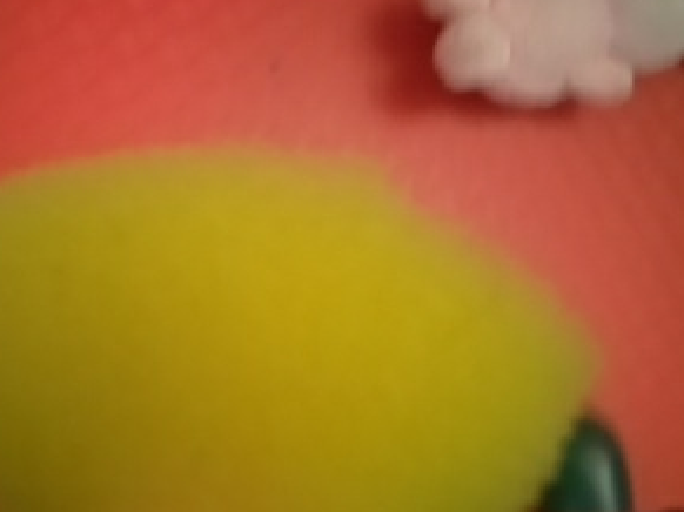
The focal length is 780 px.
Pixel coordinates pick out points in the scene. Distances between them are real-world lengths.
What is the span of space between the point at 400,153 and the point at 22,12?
9.5cm

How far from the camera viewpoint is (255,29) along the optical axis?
0.614ft

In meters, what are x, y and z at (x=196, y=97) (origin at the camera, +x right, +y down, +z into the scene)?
(-0.034, -0.038, 0.185)

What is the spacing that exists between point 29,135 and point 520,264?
0.12 metres

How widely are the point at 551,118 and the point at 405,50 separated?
41 millimetres

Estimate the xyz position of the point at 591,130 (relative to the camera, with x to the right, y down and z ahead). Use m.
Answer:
(0.063, -0.032, 0.203)

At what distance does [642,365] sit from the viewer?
20.6 cm

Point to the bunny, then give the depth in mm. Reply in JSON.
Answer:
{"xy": [586, 5], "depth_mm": 173}

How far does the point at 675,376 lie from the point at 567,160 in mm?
64

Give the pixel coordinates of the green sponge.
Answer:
(219, 423)

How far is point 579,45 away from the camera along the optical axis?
0.573 ft

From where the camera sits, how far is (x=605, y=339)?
0.20m

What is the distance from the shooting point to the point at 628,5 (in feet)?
0.57

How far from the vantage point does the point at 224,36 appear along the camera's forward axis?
186 millimetres

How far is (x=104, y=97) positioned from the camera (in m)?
0.18

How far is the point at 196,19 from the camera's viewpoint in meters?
0.18
